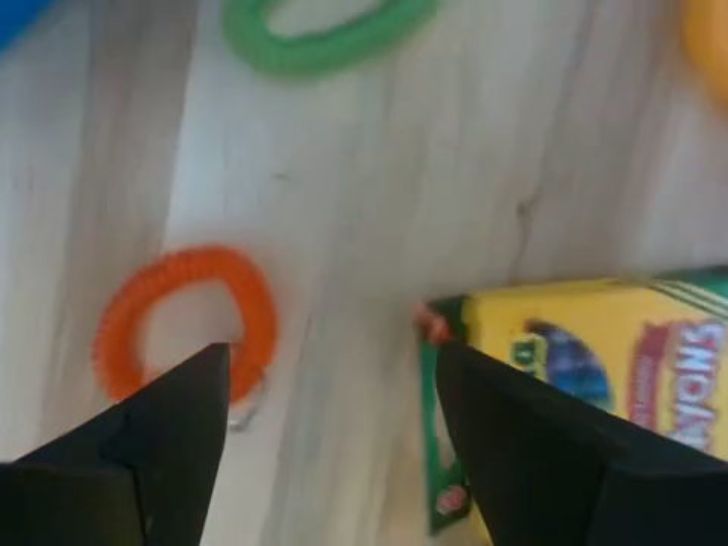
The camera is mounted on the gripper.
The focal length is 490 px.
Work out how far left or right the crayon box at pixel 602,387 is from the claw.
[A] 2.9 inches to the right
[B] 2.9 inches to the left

A

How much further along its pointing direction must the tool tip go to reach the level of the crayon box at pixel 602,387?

0.7 inches

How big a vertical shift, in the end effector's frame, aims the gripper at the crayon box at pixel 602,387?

0.7 inches down

